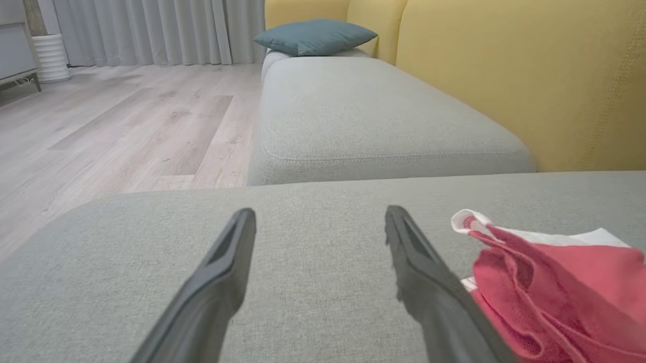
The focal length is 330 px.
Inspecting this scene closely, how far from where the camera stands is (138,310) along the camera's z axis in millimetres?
238

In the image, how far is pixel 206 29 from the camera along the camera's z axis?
331.1cm

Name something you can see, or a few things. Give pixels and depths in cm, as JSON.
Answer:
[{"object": "teal pillow", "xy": [315, 37], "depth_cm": 157.2}, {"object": "garment", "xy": [588, 315], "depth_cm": 14.9}]

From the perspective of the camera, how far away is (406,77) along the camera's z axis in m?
1.148

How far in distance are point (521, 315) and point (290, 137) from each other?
1.720ft

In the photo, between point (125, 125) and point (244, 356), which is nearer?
point (244, 356)

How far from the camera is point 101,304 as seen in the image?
0.243 meters

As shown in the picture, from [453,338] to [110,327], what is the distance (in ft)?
0.819

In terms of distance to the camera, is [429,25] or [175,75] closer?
[429,25]

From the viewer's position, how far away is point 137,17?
3.189 m

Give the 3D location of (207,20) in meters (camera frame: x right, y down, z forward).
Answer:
(-1.154, -1.610, 3.279)

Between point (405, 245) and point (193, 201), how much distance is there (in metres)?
0.353

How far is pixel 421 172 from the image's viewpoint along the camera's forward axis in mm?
605

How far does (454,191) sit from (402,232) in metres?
0.338

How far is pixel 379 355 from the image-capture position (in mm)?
205

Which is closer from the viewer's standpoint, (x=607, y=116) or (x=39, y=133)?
(x=607, y=116)

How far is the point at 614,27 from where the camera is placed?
20.92 inches

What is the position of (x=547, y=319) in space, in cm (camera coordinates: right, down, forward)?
(10.4, 6.4, 15.0)
